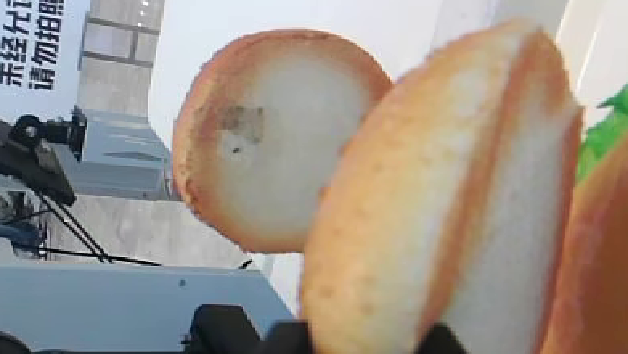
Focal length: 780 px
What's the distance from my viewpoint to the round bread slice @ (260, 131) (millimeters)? 304
